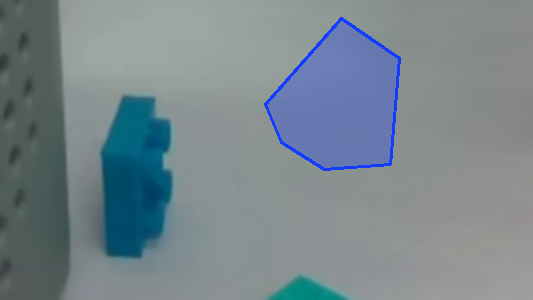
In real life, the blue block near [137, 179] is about 4 centimetres long.
